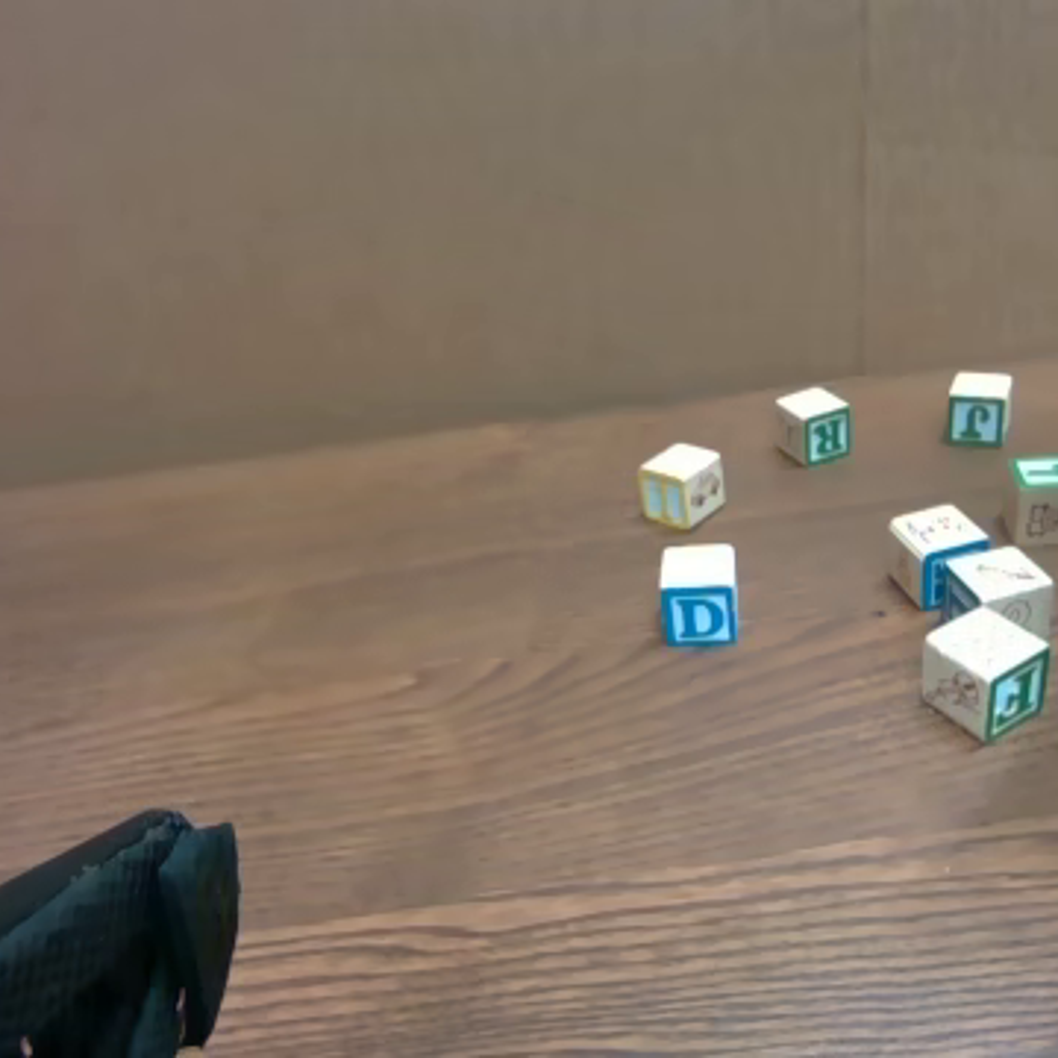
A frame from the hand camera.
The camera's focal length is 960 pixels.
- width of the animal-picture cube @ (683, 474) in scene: 4.1 centimetres
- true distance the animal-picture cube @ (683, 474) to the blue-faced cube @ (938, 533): 12.8 centimetres
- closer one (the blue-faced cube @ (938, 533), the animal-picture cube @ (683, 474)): The blue-faced cube
